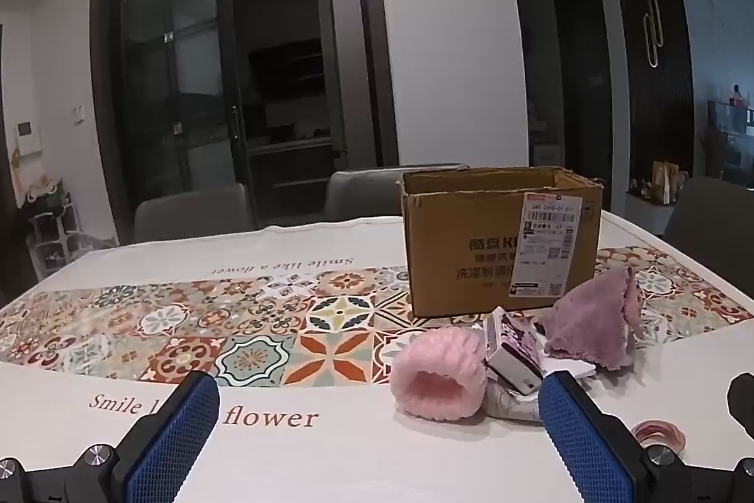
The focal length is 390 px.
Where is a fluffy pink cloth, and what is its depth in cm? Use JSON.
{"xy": [437, 376], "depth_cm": 29.2}
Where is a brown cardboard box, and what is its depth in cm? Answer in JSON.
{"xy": [462, 217], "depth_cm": 40.5}
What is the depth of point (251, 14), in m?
3.06
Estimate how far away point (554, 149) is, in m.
3.44
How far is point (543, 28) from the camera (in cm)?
316.1
